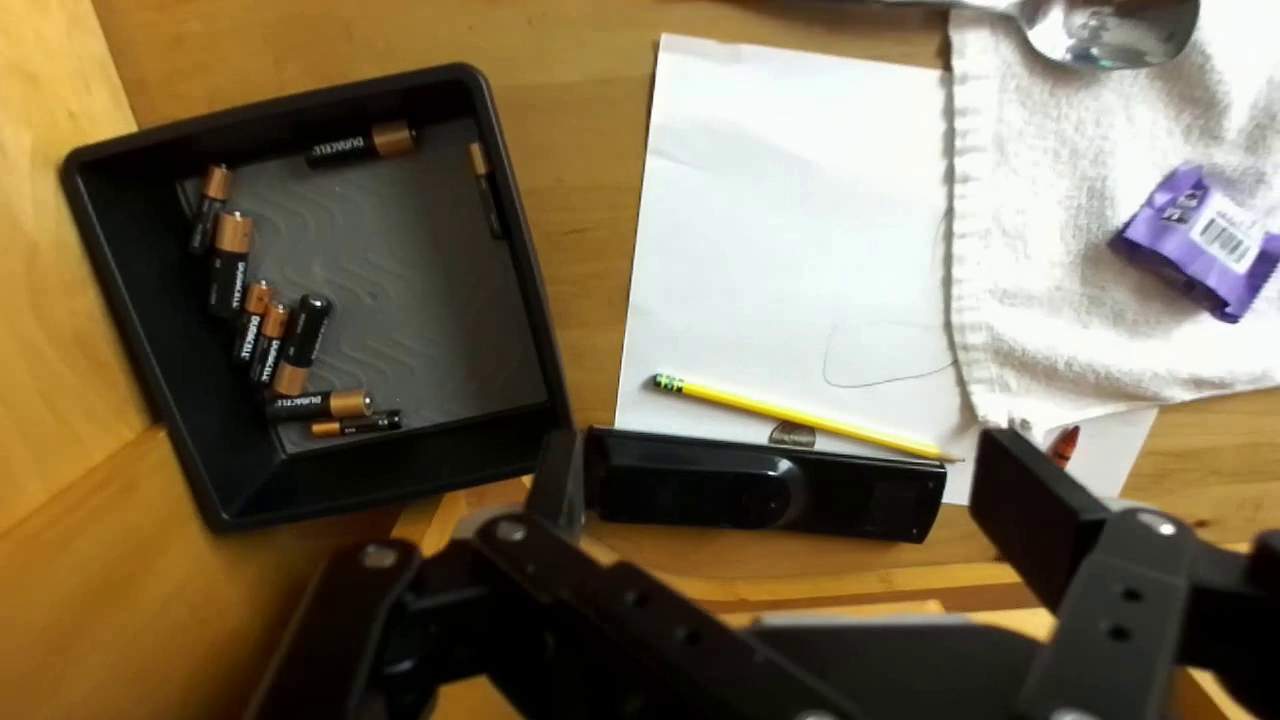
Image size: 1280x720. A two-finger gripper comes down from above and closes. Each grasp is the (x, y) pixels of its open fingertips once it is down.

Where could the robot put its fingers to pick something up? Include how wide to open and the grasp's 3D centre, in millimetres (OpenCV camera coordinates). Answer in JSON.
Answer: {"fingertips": [[740, 544], [787, 412]], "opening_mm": 86, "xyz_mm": [62, 62, 394]}

